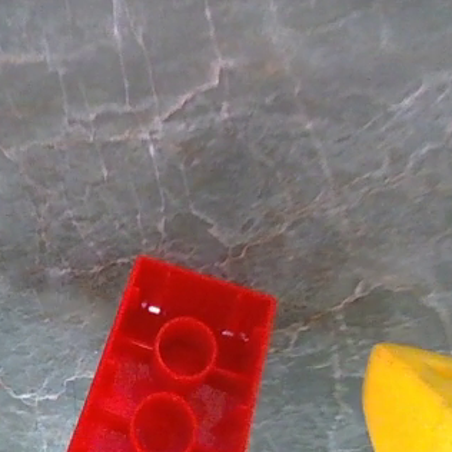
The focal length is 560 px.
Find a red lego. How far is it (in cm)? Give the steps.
Pixel: (162, 436)
Edges: (95, 372), (250, 419)
Apparent size = √((250 − 95)² + (419 − 372)²) = 162 px
True size ≈ 3.1 cm
Distance = focal length × true size / apparent size = 560 × 3.1 / 162 = 10.7 cm
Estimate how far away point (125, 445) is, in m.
0.108
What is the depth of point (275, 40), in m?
0.127
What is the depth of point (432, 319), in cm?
12.4
